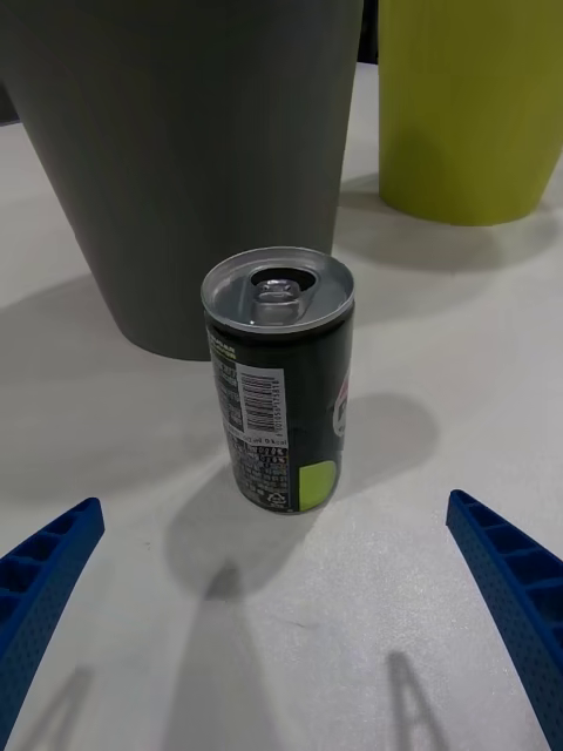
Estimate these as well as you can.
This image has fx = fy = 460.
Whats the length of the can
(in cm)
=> close to 11.1 cm
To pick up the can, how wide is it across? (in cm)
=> 4.8 cm
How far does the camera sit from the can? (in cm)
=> About 14.2 cm.
